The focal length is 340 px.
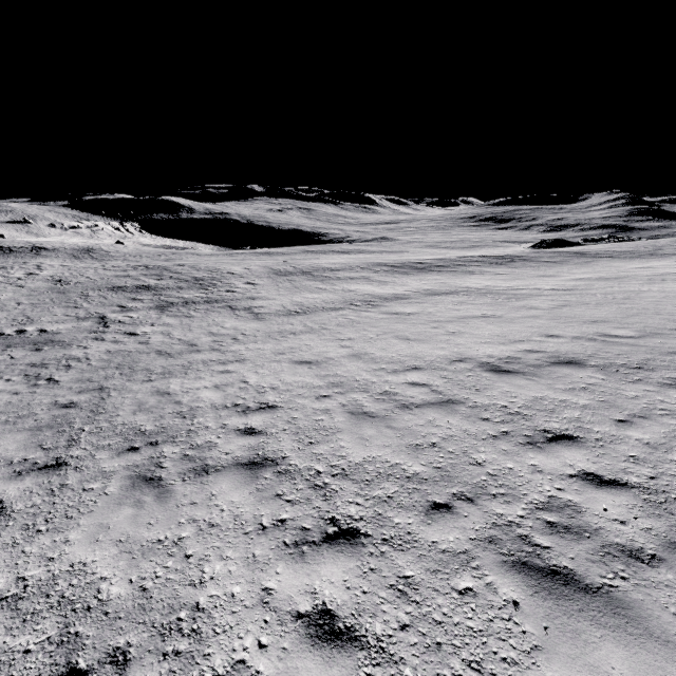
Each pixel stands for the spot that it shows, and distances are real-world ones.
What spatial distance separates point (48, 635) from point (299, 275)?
98.3 ft

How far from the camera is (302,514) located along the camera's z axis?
4.63 metres

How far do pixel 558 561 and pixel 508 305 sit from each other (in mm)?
15094

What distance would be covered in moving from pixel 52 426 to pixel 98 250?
82868 millimetres

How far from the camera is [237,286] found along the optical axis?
27.2 metres

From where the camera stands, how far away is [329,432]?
21.7 ft

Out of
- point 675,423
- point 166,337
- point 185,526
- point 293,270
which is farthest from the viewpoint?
point 293,270

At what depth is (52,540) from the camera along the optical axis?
4.63 metres

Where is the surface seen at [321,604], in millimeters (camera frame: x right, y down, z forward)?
(-167, 2717, 3443)

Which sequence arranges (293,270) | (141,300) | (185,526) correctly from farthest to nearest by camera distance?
(293,270), (141,300), (185,526)

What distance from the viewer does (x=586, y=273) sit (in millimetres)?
28938

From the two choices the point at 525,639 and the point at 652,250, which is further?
the point at 652,250

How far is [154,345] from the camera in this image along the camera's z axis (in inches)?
553

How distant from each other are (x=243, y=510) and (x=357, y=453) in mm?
2039

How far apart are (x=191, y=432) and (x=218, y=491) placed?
2280 millimetres

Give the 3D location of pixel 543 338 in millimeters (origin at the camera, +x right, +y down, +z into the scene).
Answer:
(6729, 17, 11070)

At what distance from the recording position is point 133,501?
17.2 ft

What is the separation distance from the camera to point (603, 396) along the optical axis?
6996 mm

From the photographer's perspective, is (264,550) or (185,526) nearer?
(264,550)

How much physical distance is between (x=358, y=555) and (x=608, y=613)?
2.42 metres

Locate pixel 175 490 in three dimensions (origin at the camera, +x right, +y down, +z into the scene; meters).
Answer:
(-2.58, 2.43, 5.38)

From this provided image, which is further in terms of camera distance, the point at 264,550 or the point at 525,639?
the point at 264,550

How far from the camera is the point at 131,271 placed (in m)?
31.9
